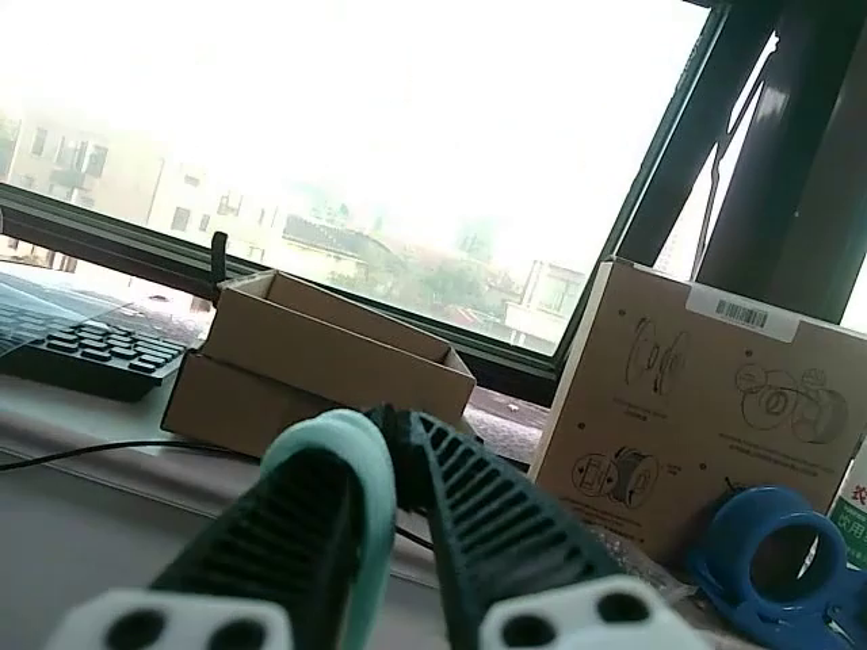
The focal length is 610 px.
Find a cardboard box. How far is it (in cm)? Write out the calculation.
Pixel: (699, 393)
Opposite edges: (659, 559), (747, 299)
Size in the image = √((747 − 659)² + (559 − 299)²) = 274 px
Actual size ≈ 18.5 cm
Depth = focal length × actual size ÷ size in the image = 610 × 18.5 ÷ 274 = 41.2 cm
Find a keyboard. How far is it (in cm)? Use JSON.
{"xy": [95, 358], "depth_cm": 39.4}
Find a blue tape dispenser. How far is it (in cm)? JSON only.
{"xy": [820, 610], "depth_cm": 37.5}
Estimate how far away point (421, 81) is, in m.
0.66
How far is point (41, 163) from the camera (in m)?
0.70
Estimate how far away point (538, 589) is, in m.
0.08
